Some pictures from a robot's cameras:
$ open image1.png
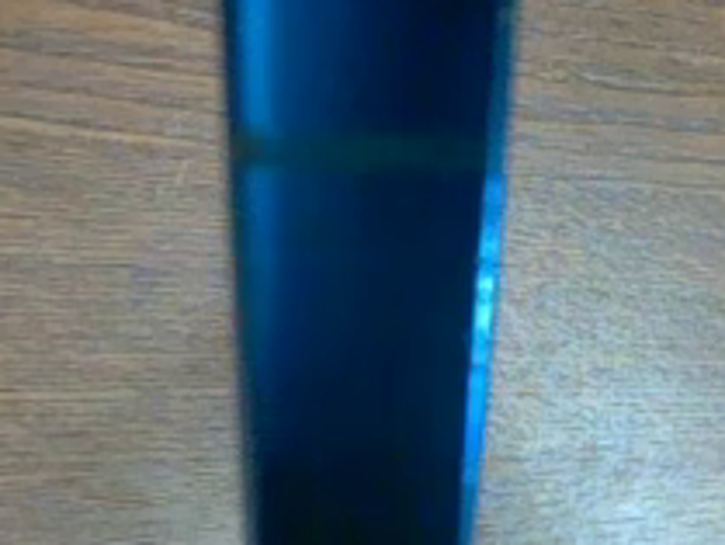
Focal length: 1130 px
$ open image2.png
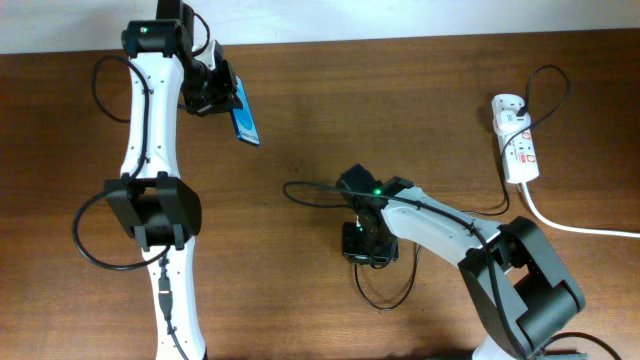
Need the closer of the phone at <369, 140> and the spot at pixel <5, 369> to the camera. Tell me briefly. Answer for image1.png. Closer: the phone at <369, 140>
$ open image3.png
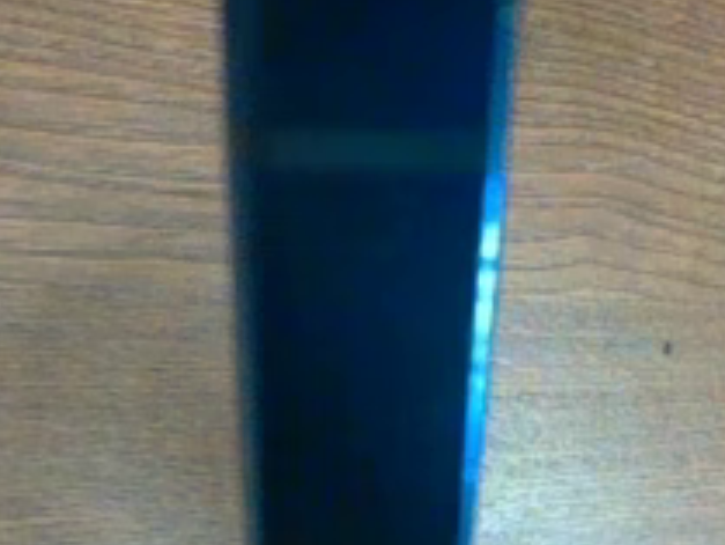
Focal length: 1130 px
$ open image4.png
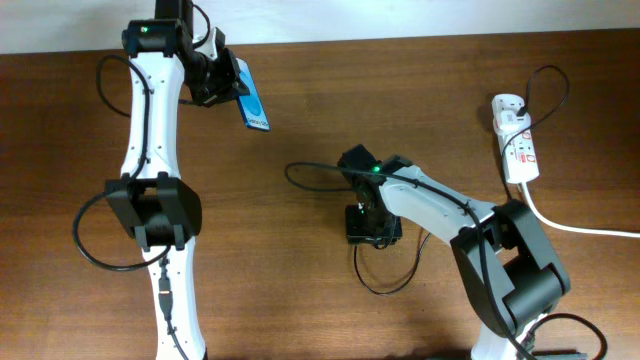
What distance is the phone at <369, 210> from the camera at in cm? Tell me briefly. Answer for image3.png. Roughly 4.8 centimeters.
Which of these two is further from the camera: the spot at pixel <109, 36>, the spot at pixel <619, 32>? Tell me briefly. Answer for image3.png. The spot at pixel <619, 32>, by depth.
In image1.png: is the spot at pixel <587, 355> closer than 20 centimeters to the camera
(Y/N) N.
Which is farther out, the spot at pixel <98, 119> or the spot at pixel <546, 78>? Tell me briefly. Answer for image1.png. the spot at pixel <546, 78>
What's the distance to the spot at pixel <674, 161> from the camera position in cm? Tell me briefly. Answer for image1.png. It's 26.7 centimeters away.
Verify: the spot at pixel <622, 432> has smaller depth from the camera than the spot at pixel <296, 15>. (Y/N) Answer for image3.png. N.
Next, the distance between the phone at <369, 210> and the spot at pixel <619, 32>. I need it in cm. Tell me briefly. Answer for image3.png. Around 25.4 centimeters, point to point.
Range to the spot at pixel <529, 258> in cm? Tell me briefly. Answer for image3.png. The camera is 29.2 centimeters from the spot at pixel <529, 258>.
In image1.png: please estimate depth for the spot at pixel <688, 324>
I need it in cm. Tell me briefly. Somewhere near 28.9 centimeters.
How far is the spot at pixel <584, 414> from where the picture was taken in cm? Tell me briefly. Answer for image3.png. About 32.1 centimeters from the camera.
